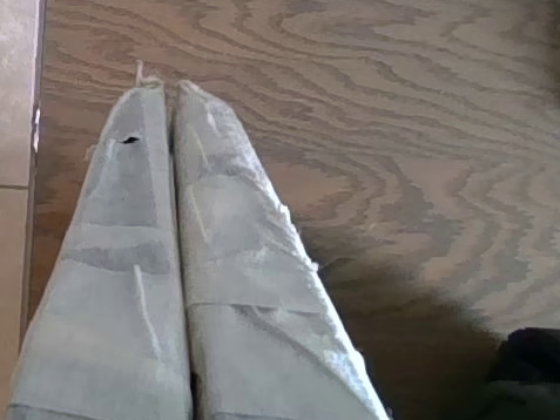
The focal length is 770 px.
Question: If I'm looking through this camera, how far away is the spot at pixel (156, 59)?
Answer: 58.2 cm

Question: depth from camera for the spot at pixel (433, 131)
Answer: 63.8 cm

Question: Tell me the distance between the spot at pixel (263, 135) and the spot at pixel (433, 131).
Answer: 13.5 cm

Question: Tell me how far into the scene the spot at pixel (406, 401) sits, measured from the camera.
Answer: 65.0 cm

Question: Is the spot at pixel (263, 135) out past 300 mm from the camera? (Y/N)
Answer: Y

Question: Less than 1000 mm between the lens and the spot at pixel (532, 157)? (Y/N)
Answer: Y

